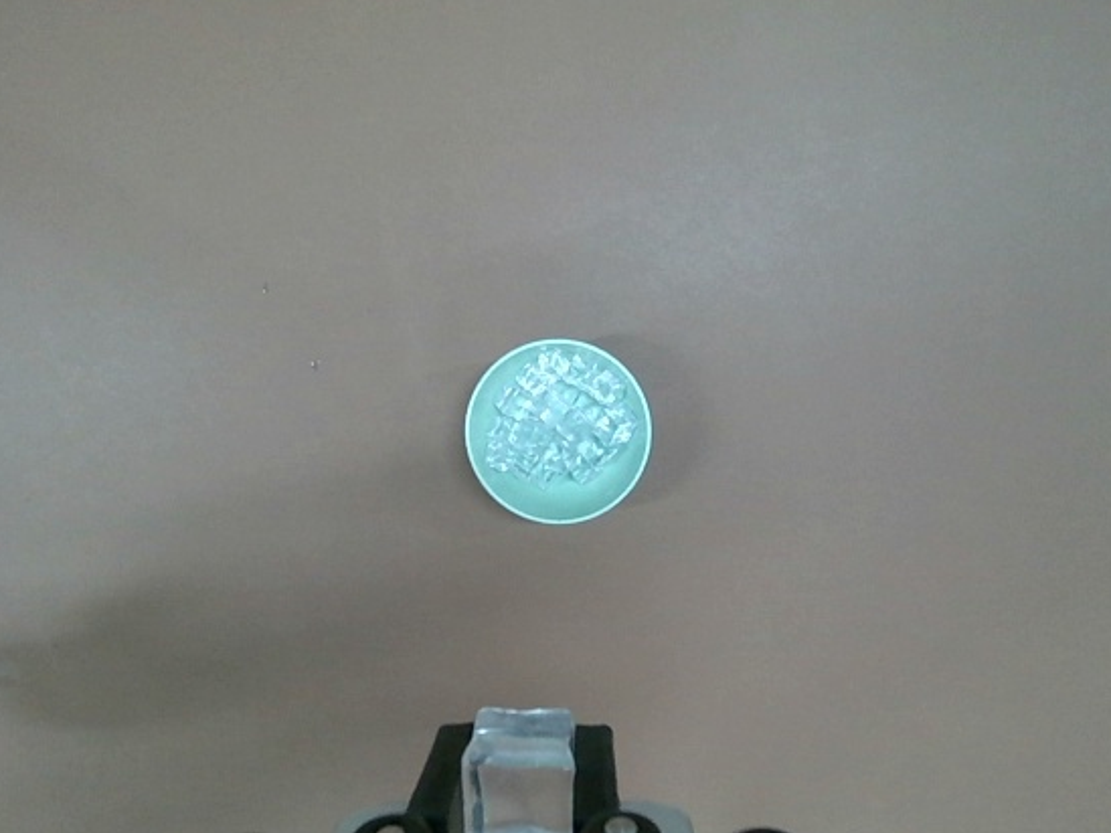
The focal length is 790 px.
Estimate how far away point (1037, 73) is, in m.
0.547
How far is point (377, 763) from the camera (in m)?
0.679
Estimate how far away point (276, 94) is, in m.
0.574
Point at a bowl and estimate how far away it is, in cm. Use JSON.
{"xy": [567, 500], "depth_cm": 59.1}
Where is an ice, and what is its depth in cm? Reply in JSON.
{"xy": [519, 761], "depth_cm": 14.8}
